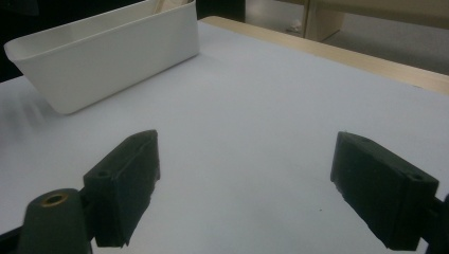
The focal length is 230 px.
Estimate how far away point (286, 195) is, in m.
0.21
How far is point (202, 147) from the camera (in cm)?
26.9
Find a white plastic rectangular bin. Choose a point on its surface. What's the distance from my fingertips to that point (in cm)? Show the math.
Where the fingertips would meet: at (242, 140), depth ≈ 11.2 cm
White plastic rectangular bin: at (88, 57), depth ≈ 31.5 cm
Ahead = object depth - fingertip depth = 31.5 - 11.2 = 20.3 cm
Right of the fingertips ≈ -19.6 cm
Down from the fingertips ≈ -10.2 cm
Straight-line distance = √(ahead² + right² + down²) = √(20.3² + (-19.6)² + (-10.2)²) = 30.0 cm
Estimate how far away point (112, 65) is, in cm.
34.2
